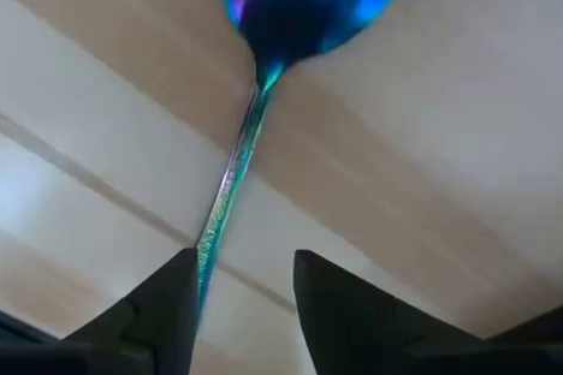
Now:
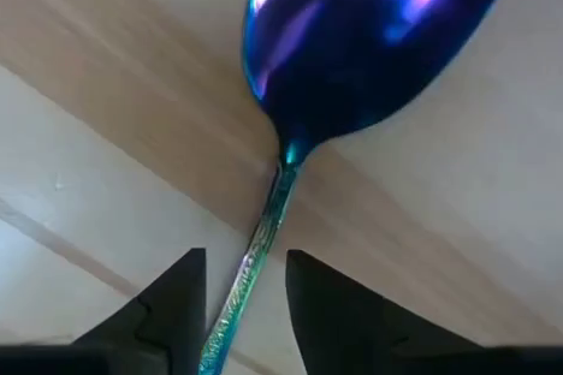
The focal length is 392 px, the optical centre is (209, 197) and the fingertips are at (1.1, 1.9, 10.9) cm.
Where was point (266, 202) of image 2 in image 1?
[243, 120]
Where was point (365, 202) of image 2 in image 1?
[332, 120]
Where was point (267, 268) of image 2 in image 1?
[248, 182]
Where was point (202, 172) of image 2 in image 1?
[188, 94]
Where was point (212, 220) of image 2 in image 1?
[197, 137]
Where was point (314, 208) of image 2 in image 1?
[287, 126]
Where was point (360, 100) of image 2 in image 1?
[324, 23]
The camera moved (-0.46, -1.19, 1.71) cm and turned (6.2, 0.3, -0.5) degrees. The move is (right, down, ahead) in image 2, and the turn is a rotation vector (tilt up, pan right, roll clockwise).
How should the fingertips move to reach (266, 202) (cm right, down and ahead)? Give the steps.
Match in image 1: (243, 120)
Lens distortion: small
With the camera's turn undone = (243, 120) rotated by (-6.2, -0.3, 0.5) degrees = (241, 164)
Shift in y = 164 - 202 = -38 px
Pixels from centre = 164 - 197 = -33 px
Depth = (focal length * move down - pixels from centre * move ahead) / shift = (392 * (-1.19) - (-33) * 1.71) / (-38) = (-466.48 - (-56.43)) / (-38) = -410.05 / (-38) = 10.8 cm
Right of the camera = (x - centre x) * depth / focal length = (266 - 209) * 10.8 / 392 = 1.6 cm
Down from the camera = (y - centre y) * depth / focal length = (202 - 197) * 10.8 / 392 = 0.1 cm
Offset = (right, down, depth) - fingertips = (1.6, 0.1, 10.8) - (1.1, 1.9, 10.9) = (0.5, -1.8, -0.1) cm
Between the fingers? maybe
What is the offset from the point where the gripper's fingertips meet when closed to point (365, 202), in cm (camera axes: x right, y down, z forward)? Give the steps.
Match in image 1: (332, 120)
Lens distortion: small
With the camera's turn undone = (332, 120) rotated by (-6.2, -0.3, 0.5) degrees = (328, 164)
Shift in y = 164 - 202 = -38 px
Pixels from centre = 164 - 197 = -33 px
Depth = (focal length * move down - pixels from centre * move ahead) / shift = (392 * (-1.19) - (-33) * 1.71) / (-38) = (-466.48 - (-56.43)) / (-38) = -410.05 / (-38) = 10.8 cm
Right of the camera = (x - centre x) * depth / focal length = (365 - 209) * 10.8 / 392 = 4.3 cm
Down from the camera = (y - centre y) * depth / focal length = (202 - 197) * 10.8 / 392 = 0.1 cm
Offset = (right, down, depth) - fingertips = (4.3, 0.1, 10.8) - (1.1, 1.9, 10.9) = (3.2, -1.8, -0.1) cm
Between the fingers? maybe
